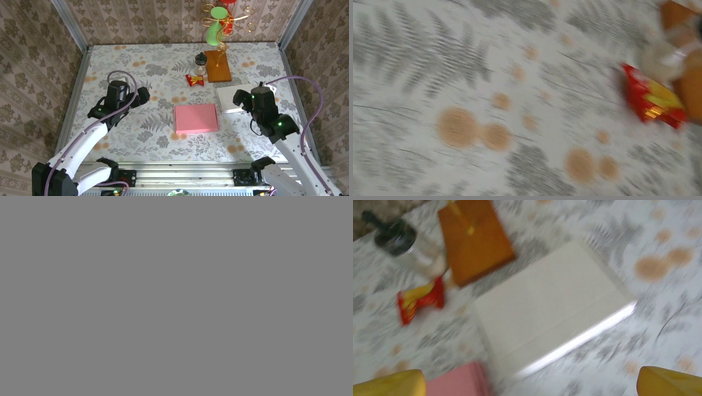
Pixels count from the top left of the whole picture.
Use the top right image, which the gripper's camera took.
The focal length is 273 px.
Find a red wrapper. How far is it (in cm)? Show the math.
Location: (650, 97)
Edge pixels: (624, 85), (683, 122)
Apparent span = √((683 - 624)² + (122 - 85)²) = 70 px
Real span ≈ 8.8 cm
Distance = focal length × real span / apparent span = 273 × 8.8 / 70 = 34.3 cm
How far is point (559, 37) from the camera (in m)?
0.352
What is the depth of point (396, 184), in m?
0.229
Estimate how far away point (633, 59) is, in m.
0.400
